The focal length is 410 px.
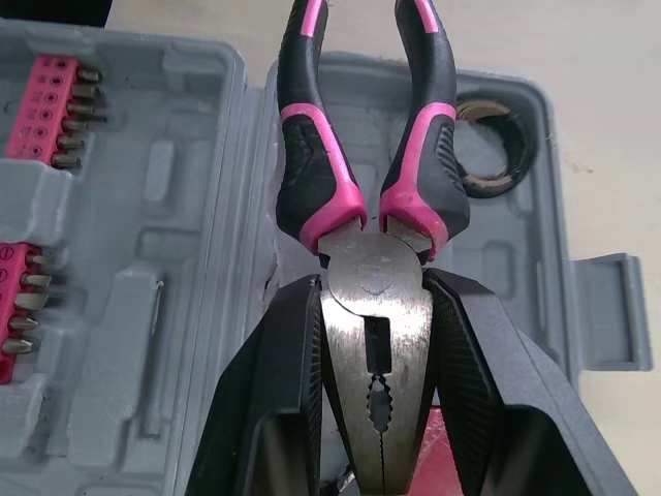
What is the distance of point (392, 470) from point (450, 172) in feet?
0.208

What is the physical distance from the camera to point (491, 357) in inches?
2.41

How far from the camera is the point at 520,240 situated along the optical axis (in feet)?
0.554

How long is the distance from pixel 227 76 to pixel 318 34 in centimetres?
7.5

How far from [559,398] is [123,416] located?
0.442ft

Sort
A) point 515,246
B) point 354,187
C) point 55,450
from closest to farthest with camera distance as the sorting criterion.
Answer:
point 354,187, point 55,450, point 515,246

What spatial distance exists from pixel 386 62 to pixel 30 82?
0.140m

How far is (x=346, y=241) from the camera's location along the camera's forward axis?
0.089 meters

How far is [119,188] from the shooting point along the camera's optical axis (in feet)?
0.531

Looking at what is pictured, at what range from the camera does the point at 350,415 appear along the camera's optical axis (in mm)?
75

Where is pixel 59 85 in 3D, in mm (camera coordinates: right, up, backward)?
(-103, 62, -154)

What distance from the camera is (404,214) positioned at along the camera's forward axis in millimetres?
89

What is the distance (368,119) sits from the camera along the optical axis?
0.590 feet

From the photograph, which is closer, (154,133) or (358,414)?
(358,414)

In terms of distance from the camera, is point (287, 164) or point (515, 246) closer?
point (287, 164)

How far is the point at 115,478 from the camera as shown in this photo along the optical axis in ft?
0.438

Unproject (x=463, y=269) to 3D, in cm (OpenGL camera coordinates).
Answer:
(5.3, -0.9, -16.3)

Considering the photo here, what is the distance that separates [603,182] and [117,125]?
0.216m

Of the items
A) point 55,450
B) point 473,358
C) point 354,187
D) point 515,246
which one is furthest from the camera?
point 515,246

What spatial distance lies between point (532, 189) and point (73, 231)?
0.612 ft

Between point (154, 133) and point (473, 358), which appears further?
point (154, 133)

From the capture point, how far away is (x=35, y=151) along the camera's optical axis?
5.82 inches

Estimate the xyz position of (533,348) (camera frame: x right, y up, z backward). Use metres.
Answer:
(0.032, -0.016, -0.063)
